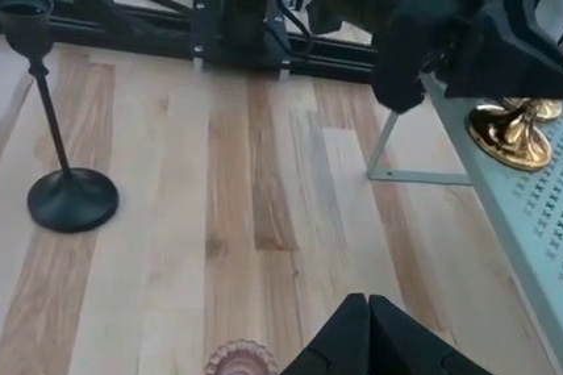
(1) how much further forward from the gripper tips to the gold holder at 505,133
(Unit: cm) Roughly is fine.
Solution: 21 cm or so.
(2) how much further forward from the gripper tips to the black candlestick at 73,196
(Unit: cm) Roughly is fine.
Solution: 24 cm or so.
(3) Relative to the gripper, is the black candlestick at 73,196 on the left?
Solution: Yes
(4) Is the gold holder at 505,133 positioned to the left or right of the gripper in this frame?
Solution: Right.
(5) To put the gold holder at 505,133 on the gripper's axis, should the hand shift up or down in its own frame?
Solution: You'd move up.
